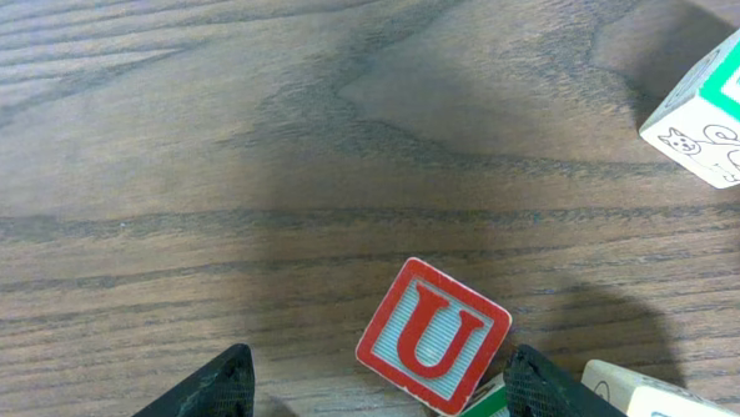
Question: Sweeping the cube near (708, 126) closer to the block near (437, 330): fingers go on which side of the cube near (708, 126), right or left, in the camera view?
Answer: right

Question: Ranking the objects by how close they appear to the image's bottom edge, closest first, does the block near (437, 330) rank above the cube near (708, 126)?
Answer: yes

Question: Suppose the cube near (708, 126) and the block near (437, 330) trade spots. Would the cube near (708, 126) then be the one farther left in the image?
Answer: yes

